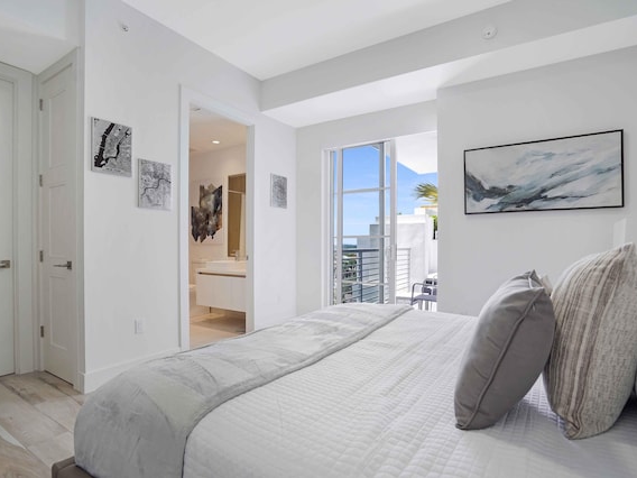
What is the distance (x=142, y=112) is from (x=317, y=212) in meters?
2.20

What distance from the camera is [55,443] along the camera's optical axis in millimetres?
1839

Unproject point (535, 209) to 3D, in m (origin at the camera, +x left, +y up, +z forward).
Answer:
(-1.84, 0.25, 2.88)

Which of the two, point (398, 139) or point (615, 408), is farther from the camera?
point (398, 139)

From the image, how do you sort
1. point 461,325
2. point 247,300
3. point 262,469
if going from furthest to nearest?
point 247,300 → point 461,325 → point 262,469

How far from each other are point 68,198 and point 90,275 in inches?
24.3

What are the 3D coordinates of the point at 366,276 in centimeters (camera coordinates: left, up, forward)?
(-58, -46, 419)

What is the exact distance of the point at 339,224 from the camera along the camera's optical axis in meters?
4.36

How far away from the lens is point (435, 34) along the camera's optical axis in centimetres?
291

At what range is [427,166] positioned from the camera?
21.5ft

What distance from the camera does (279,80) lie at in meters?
3.85

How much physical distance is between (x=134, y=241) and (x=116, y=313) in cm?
56

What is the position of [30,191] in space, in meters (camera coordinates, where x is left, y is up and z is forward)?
(2.36, 0.39, 2.92)

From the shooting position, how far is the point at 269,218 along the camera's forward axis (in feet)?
13.5

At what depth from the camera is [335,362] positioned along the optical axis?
1241 millimetres

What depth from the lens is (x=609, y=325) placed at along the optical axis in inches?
30.8

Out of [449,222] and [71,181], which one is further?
[449,222]

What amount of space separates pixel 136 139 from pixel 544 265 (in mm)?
3496

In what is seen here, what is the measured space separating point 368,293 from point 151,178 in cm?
263

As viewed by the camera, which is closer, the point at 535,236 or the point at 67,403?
the point at 67,403

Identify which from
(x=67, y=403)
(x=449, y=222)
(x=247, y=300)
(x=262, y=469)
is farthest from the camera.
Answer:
(x=247, y=300)

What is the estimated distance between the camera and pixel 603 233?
2.64 metres

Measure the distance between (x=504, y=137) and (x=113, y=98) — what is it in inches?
127
